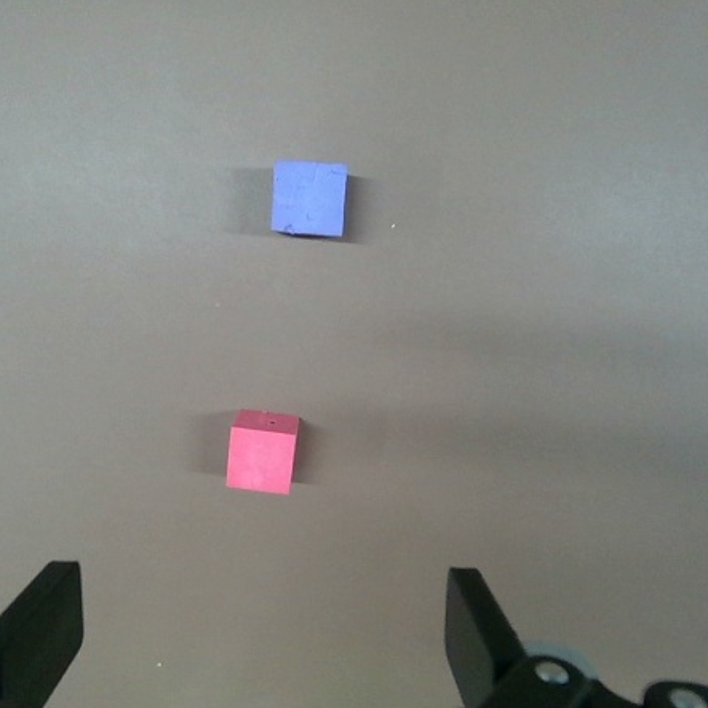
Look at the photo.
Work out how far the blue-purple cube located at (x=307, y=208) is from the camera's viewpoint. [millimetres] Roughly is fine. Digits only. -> 525
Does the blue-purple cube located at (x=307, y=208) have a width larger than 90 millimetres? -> No
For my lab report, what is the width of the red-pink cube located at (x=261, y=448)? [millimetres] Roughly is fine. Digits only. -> 60
